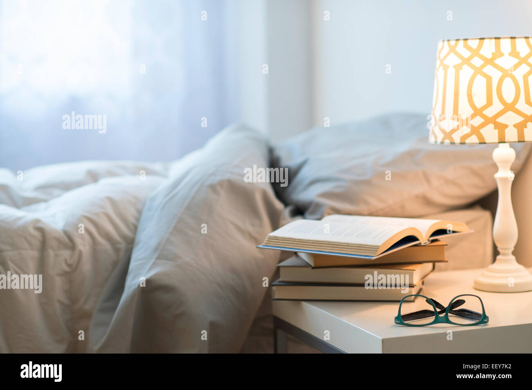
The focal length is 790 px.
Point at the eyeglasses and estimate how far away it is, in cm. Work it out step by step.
Location: (438, 309)
Opposite edges: (397, 313), (484, 311)
Size in pixels = √((484 − 397)² + (313 − 311)²) = 87 px
Actual size ≈ 12.4 cm
Distance from the camera = focal length × actual size / size in pixels = 790 × 12.4 / 87 = 112.6 cm
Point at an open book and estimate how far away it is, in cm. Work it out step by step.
Location: (359, 235)
Opposite edges: (258, 246), (469, 230)
Size in pixels = √((469 − 258)² + (246 − 230)²) = 212 px
Actual size ≈ 32.6 cm
Distance from the camera = focal length × actual size / size in pixels = 790 × 32.6 / 212 = 121.5 cm
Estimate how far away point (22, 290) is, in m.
1.296
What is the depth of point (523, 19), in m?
1.537
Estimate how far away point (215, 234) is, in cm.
135.1
